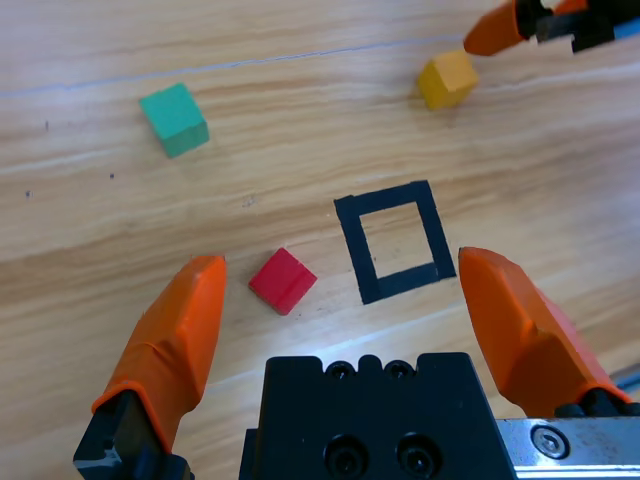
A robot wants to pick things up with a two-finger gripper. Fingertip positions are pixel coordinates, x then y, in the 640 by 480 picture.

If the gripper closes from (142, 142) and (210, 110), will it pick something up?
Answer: Yes

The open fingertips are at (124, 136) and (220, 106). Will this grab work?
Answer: Yes

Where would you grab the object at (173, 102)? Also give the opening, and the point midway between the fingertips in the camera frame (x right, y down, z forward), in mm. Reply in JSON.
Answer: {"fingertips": [[144, 141], [208, 112]], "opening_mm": 62, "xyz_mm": [-126, -104, 350]}

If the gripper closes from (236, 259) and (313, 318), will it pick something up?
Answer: Yes

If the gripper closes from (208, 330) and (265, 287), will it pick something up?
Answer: No

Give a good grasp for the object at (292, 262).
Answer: [[252, 259], [306, 307]]

